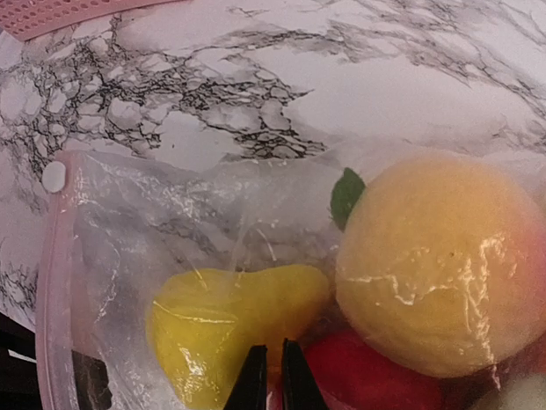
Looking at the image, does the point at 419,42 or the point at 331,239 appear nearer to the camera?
the point at 331,239

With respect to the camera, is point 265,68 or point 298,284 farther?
point 265,68

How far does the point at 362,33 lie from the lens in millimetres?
198

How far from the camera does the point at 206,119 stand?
0.195 meters

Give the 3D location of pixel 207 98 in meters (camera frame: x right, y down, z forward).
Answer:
(-0.045, -0.073, 0.198)

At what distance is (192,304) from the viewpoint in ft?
0.373

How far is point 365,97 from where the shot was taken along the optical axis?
185 millimetres

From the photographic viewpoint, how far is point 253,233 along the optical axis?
0.568 feet

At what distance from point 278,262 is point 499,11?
12.09 inches

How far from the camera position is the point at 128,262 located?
183 mm

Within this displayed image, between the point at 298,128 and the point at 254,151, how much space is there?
0.031 metres

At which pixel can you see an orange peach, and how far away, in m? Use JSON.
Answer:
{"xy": [440, 267], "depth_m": 0.099}

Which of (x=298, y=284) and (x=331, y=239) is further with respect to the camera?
(x=331, y=239)

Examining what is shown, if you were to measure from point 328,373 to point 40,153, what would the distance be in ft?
0.901

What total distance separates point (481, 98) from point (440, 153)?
0.064 metres

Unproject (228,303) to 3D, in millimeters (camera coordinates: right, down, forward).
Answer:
(-17, 38, 112)

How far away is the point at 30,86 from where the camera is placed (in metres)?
0.236

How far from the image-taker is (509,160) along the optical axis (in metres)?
0.164
